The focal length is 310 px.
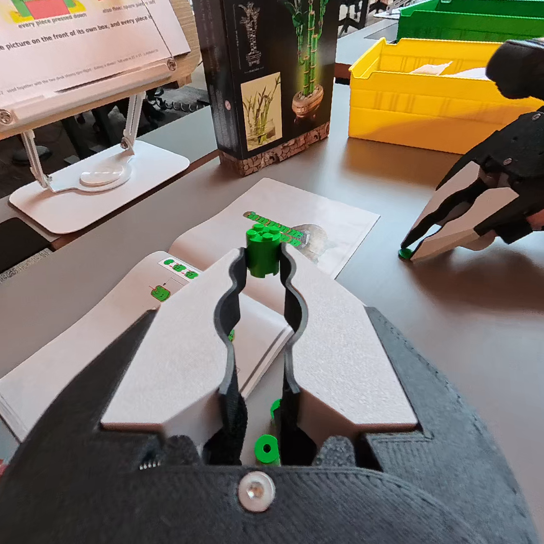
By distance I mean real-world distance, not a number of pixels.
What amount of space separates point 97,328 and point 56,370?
1.75 inches

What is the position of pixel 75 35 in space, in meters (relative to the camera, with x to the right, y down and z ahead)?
(-0.199, -0.238, 0.311)

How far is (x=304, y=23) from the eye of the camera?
0.394 metres

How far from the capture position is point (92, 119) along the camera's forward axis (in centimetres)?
233.9

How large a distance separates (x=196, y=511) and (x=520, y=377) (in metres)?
0.285

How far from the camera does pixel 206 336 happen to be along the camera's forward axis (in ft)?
0.278

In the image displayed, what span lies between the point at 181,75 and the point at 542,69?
0.373 meters

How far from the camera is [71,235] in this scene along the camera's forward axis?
0.380 m

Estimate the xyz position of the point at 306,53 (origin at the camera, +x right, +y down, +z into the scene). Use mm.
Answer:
(44, -292, 419)

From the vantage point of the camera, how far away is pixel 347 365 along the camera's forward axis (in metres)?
0.076

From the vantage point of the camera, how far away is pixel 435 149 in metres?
0.491

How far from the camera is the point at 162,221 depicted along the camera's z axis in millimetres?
390

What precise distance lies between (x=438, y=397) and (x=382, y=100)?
510 millimetres

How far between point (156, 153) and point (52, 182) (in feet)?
0.526

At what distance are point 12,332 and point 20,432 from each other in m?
0.102

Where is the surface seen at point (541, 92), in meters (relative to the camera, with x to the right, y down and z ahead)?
(0.185, -0.123, 0.219)

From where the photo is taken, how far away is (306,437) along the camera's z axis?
0.214 meters

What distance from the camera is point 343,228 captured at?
0.372m
